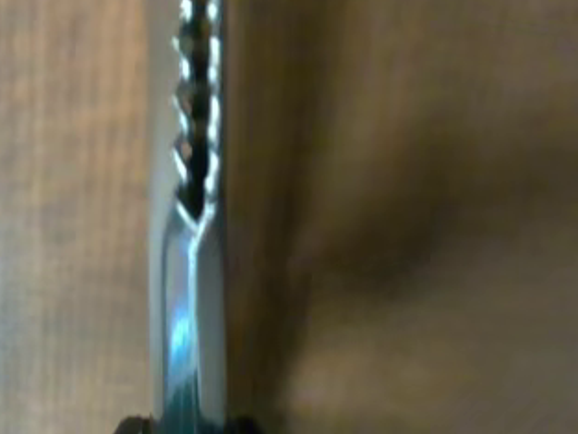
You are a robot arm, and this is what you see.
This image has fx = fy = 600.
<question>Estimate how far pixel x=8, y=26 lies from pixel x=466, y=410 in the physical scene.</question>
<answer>My estimate is 10.0 cm.</answer>
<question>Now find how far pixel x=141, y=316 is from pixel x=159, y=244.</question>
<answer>~1.4 cm</answer>
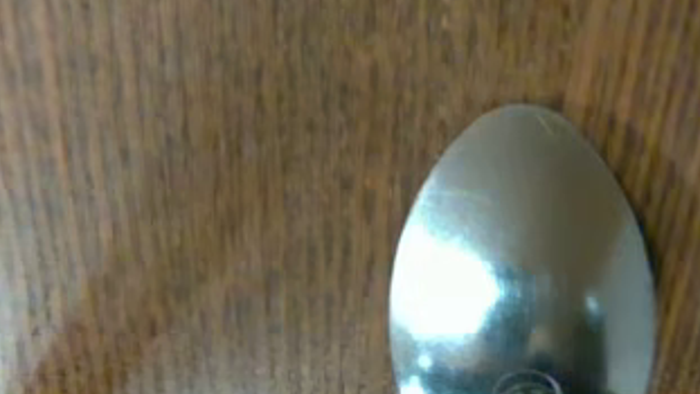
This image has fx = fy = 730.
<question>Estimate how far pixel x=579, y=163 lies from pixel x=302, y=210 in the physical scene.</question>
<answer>My estimate is 3.1 cm.</answer>
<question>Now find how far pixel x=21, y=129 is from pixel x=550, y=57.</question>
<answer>~6.0 cm</answer>
